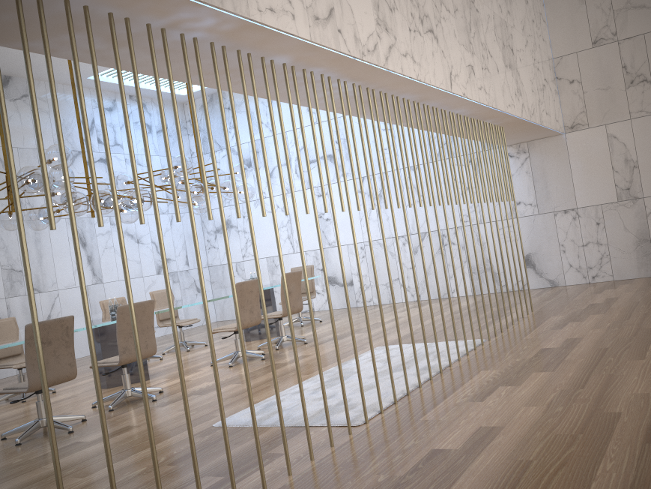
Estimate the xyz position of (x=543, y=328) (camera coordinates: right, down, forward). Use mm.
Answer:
(2393, 917, 7306)

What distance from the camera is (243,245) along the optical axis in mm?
14491

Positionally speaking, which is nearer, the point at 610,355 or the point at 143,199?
the point at 610,355

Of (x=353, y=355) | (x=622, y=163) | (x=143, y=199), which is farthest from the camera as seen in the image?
(x=622, y=163)

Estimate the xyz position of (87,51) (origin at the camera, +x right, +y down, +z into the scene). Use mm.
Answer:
(-1309, -1060, 3641)

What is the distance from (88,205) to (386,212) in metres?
6.53

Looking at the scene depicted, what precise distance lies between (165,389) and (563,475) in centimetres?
496

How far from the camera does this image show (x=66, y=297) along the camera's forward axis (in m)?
11.7

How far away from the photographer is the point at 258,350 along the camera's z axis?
359 inches

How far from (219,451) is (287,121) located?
395 inches

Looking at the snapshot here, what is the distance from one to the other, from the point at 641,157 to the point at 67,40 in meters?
9.40

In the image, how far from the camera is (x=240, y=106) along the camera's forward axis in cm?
1426

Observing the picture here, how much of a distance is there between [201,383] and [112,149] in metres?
7.36

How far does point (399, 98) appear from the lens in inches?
243

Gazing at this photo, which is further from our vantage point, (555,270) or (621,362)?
(555,270)

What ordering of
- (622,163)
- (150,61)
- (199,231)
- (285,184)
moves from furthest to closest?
(199,231)
(285,184)
(622,163)
(150,61)

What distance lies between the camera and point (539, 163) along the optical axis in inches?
441

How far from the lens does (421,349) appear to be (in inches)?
279

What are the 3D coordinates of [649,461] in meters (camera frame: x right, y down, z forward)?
(1.52, 1.02, 3.14)

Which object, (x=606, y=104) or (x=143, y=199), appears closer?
(x=143, y=199)

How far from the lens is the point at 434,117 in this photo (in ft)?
21.5

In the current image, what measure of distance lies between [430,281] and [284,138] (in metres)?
8.58

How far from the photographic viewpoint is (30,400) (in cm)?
791
